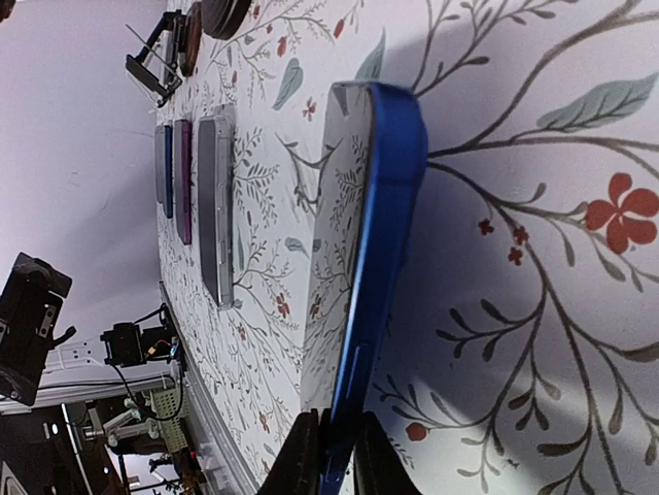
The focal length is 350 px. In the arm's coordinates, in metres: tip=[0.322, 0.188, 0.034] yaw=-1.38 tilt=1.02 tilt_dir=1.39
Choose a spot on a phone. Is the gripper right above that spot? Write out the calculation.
Phone: at (181, 126)
Spot straight below the gripper: (409, 392)
Offset right in the picture ~ -0.319 m
Offset up in the picture ~ 0.155 m
Picture right, in the arm's axes = (cos(yaw), sin(yaw)) = (cos(-1.38), sin(-1.38)) = (0.190, -0.982)
Picture up, in the arm's axes = (-sin(yaw), cos(yaw)) = (0.982, 0.190)
Move = offset right * picture right + offset up * picture up = -0.319 * (0.190, -0.982) + 0.155 * (0.982, 0.190) = (0.092, 0.343) m
New position = tip + move = (0.322, 0.188) + (0.092, 0.343) = (0.414, 0.531) m
Length of the move = sqrt(0.092**2 + 0.343**2) = 0.355 m
Lined up (within 0.02 m)? 0.355 >= 0.02, so no
